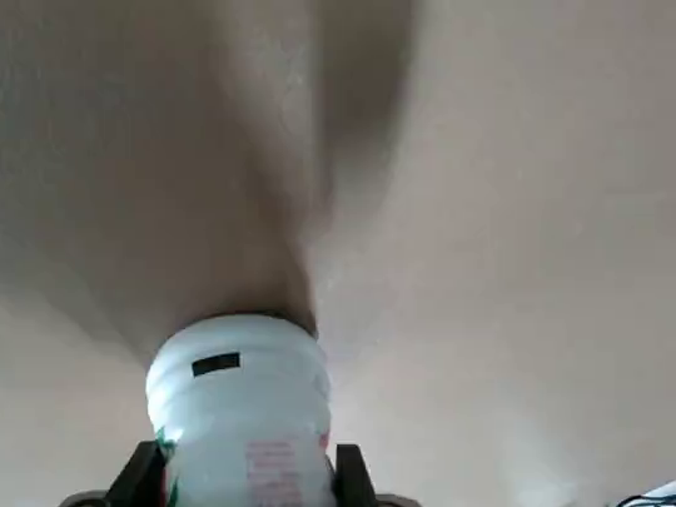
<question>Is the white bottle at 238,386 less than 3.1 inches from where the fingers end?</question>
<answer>yes</answer>
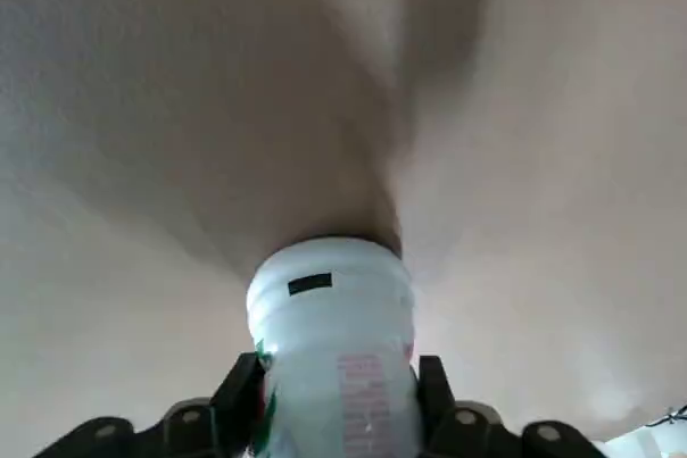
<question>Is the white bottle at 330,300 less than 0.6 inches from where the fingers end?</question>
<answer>no</answer>
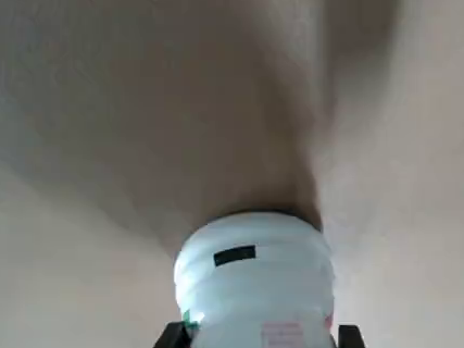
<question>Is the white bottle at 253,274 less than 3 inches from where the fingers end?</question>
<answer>yes</answer>
